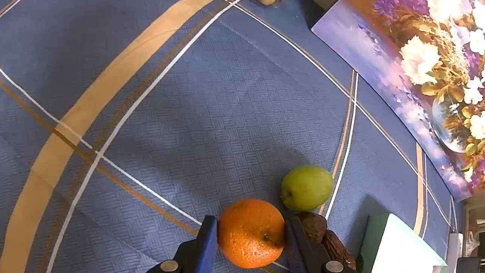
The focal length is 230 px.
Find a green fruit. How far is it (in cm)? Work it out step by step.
Position in the image: (306, 187)
Edge pixels: (306, 164), (306, 210)
Span in pixels = 210 - 164 = 46 px
Physical span: about 3.7 cm
Distance = focal length * physical span / span in pixels = 230 * 3.7 / 46 = 18.5 cm
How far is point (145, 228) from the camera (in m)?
0.146
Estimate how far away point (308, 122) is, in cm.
23.4
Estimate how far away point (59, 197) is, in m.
0.122
